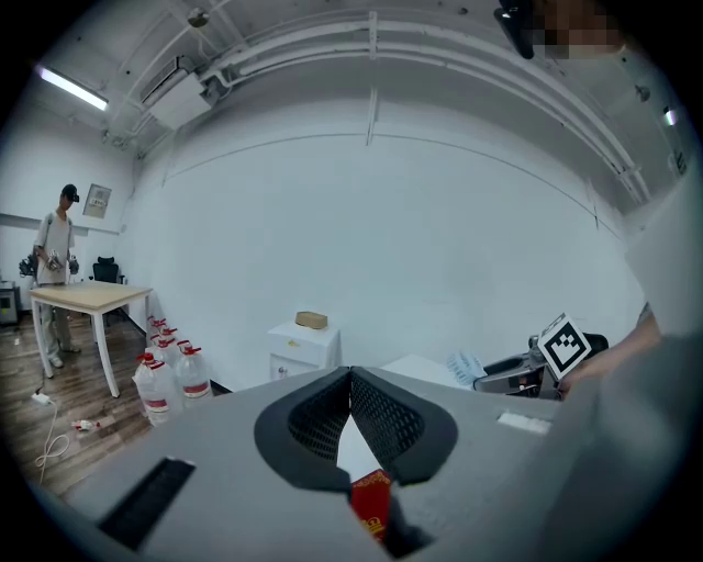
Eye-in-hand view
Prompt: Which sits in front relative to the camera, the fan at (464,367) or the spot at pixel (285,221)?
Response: The fan at (464,367)

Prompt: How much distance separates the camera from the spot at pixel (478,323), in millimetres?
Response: 867 mm

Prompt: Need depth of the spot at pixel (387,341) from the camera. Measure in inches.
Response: 36.8 in

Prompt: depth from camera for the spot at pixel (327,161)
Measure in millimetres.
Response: 976 mm

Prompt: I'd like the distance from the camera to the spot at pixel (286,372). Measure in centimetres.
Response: 70.3 cm

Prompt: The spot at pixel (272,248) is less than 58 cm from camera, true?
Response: Nope

